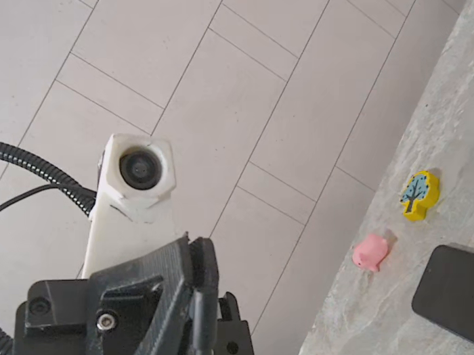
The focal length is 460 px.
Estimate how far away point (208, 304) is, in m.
0.15
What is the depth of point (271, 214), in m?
0.68
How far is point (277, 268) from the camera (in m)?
0.69
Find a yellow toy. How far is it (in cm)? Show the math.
Pixel: (418, 201)
Edge pixels: (409, 219), (431, 172)
Span in the image = √((431 - 409)² + (219 - 172)²) = 52 px
Real span ≈ 5.7 cm
Depth = focal length · real span / span in the image = 460 · 5.7 / 52 = 50.4 cm
